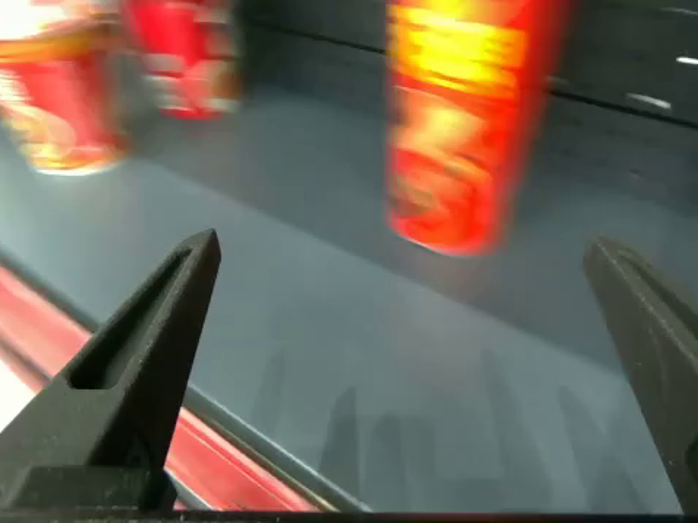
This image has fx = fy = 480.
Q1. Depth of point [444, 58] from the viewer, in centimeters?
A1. 22.8 cm

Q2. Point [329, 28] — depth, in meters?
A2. 0.428 m

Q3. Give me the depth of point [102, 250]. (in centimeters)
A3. 31.8 cm

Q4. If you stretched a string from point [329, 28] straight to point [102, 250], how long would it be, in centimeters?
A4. 27.1 cm

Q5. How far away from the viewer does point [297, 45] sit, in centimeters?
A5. 46.1 cm

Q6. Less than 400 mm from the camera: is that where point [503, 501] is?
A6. Yes

